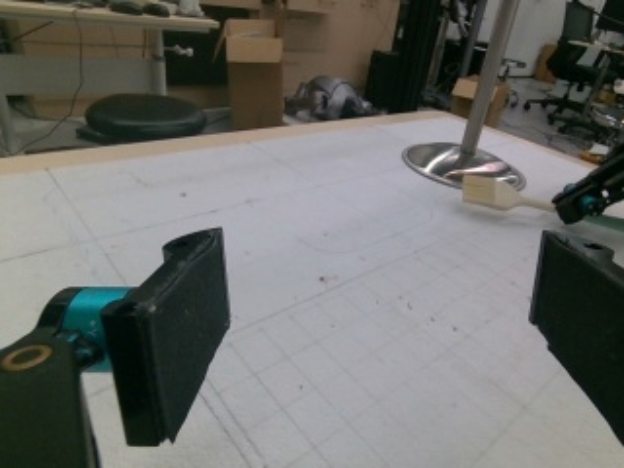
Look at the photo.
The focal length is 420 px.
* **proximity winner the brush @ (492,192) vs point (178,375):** point (178,375)
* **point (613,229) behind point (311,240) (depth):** 6 cm
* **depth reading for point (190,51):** 186 cm
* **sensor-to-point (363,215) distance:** 37 cm
